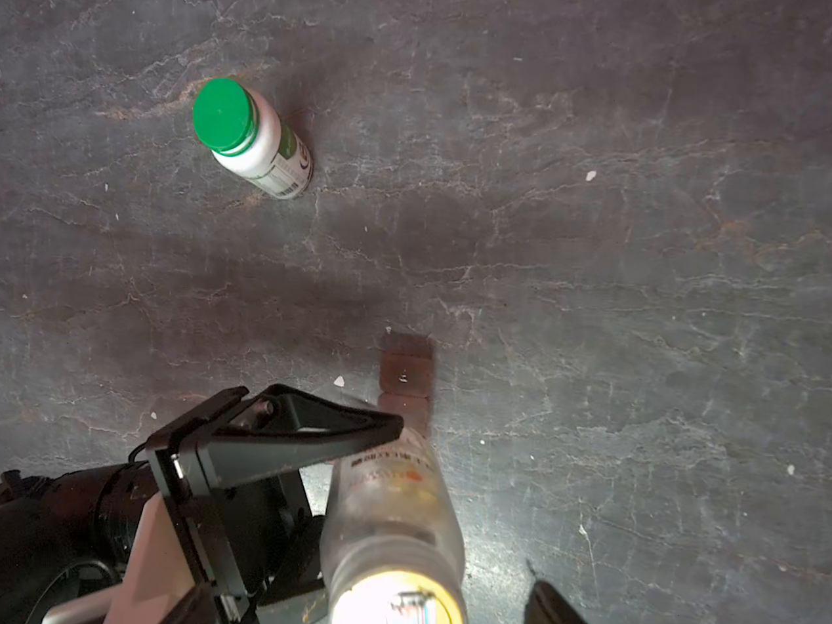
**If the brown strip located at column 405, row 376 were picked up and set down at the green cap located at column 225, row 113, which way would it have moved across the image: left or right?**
Left

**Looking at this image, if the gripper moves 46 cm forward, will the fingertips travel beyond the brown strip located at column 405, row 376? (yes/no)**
Yes

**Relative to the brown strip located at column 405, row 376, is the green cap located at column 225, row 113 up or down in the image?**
Up

